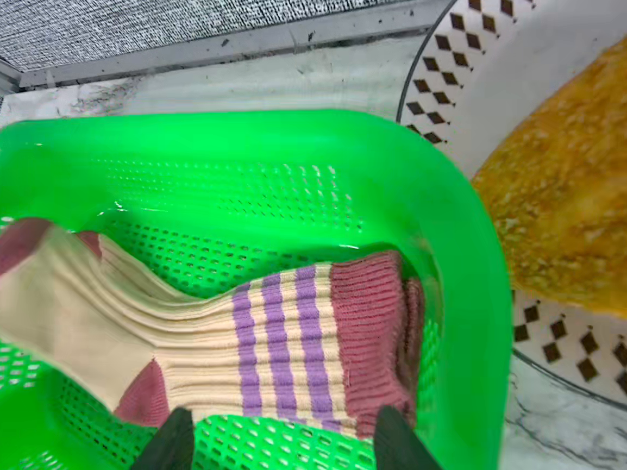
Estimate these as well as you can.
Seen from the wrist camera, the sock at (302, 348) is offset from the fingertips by 0.01 m right.
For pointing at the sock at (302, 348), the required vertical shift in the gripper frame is down.
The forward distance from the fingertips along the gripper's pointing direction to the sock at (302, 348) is 0.09 m.
